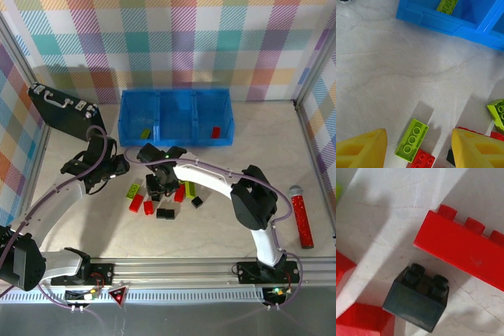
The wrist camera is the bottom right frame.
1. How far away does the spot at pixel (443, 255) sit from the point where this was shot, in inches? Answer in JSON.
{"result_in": 5}
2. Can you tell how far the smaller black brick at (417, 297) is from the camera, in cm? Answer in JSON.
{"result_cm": 12}
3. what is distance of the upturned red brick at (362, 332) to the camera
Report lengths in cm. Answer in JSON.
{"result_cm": 13}
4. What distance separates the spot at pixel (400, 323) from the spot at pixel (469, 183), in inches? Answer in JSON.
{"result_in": 4}
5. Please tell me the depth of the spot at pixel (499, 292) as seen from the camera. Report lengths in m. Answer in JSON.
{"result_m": 0.15}
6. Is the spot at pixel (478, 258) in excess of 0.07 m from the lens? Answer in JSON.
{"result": true}
